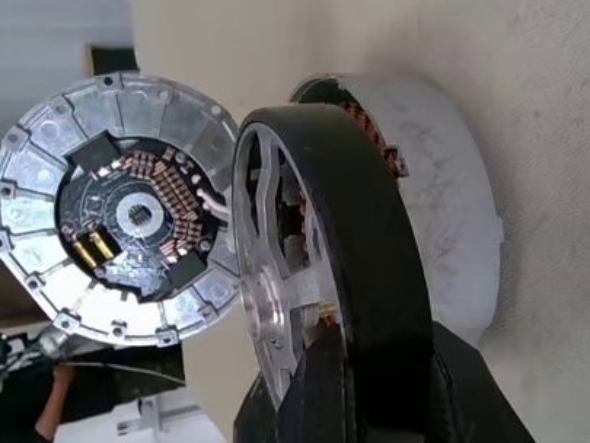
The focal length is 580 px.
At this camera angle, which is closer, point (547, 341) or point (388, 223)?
point (388, 223)

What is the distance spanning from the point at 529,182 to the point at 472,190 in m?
0.016

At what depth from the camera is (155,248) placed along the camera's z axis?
7.93 inches

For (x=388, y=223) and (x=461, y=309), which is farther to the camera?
(x=461, y=309)

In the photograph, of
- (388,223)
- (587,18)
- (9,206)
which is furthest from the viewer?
(9,206)

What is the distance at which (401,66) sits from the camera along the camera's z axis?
0.182 metres

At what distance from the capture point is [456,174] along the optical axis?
136 millimetres

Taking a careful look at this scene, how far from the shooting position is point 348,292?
0.264 feet

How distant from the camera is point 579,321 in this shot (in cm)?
13.1

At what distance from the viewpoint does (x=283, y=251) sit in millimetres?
143

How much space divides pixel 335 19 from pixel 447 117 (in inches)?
3.55

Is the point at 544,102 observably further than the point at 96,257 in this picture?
No

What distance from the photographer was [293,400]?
0.237 feet

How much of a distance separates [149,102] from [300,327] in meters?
0.096

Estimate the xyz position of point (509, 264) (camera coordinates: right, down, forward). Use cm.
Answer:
(5.7, 1.1, 15.0)

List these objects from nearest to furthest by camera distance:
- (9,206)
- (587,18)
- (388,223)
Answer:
(388,223), (587,18), (9,206)

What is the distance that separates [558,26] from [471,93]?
3.1 centimetres

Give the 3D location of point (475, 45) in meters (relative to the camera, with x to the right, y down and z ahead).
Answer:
(0.048, -0.046, 0.152)

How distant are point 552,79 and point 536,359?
69 mm

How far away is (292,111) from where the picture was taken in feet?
0.366

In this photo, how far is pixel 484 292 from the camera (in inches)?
5.52

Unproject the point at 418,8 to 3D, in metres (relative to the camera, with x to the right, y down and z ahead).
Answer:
(0.037, -0.063, 0.171)

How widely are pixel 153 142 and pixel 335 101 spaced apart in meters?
0.072
